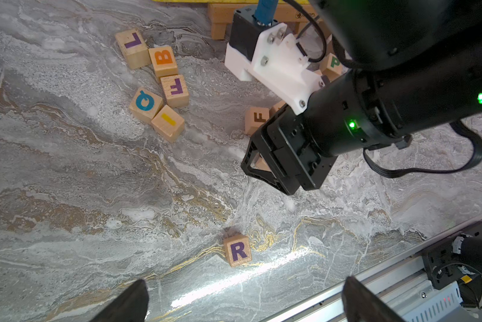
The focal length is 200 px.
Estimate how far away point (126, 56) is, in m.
0.251
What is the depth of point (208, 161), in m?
0.289
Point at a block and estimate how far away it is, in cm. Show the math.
Pixel: (133, 46)
Opposite edges: (122, 53), (145, 43)
Apparent size = √((145 − 122)² + (53 − 43)²) = 25 px
Physical size ≈ 3.1 cm
Depth = focal length × physical size / apparent size = 200 × 3.1 / 25 = 24.8 cm
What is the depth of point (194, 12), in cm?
31.3
